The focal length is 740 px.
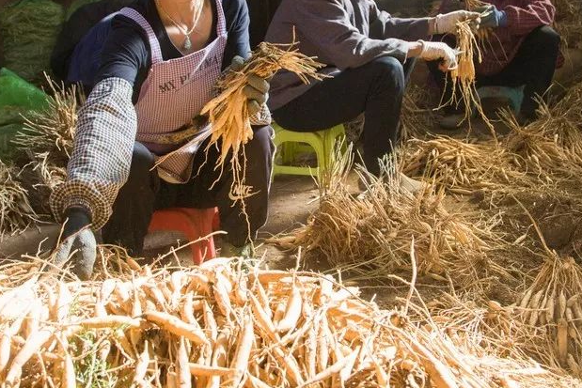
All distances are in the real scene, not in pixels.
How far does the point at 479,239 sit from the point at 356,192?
628 millimetres

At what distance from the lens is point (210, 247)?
96.0 inches

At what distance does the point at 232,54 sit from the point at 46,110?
6.04 feet

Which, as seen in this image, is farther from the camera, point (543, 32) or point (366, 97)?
point (543, 32)

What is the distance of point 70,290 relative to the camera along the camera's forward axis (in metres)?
1.41

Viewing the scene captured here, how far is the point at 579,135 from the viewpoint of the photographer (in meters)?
4.02

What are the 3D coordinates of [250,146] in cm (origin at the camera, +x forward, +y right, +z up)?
(243, -13, 16)

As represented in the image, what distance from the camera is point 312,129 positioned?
3478 mm

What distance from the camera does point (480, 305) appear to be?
103 inches

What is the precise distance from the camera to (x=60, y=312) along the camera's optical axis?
126cm

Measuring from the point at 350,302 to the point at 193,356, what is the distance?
363 mm

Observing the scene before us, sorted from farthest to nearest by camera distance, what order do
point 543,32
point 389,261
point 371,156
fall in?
1. point 543,32
2. point 371,156
3. point 389,261

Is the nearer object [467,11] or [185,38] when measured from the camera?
[185,38]

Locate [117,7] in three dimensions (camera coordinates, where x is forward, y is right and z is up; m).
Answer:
(5.01, -1.20, 1.30)

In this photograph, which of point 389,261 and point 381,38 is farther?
point 381,38

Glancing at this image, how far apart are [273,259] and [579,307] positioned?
1258mm

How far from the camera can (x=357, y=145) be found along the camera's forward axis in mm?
4266

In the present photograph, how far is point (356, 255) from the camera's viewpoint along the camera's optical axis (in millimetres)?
3032

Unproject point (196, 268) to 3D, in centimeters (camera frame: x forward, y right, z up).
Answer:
(148, -19, -15)

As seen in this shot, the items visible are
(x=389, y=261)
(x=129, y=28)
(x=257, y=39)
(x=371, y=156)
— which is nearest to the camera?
(x=129, y=28)

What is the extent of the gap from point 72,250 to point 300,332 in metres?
0.62

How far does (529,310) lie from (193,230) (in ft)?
3.76

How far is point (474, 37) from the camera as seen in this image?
3.93 metres
